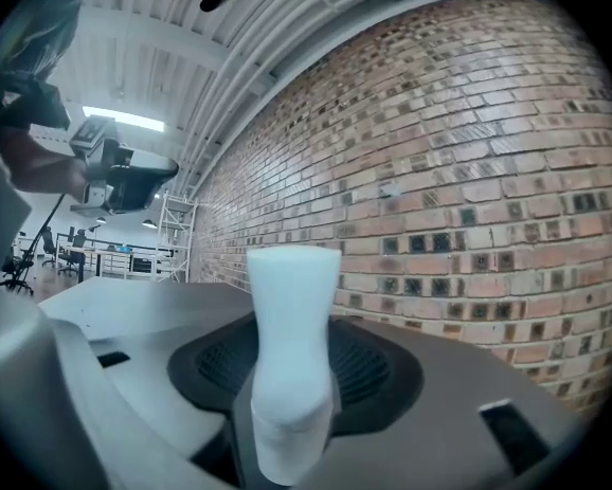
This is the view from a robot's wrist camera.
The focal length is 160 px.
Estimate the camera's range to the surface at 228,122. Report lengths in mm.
1880 millimeters
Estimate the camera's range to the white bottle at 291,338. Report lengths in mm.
89 millimeters
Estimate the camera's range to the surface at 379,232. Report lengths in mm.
489 millimeters
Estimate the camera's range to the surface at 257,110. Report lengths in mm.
1295 millimeters
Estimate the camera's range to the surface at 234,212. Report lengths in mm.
1281 millimeters
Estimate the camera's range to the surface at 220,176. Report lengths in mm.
1782 millimeters
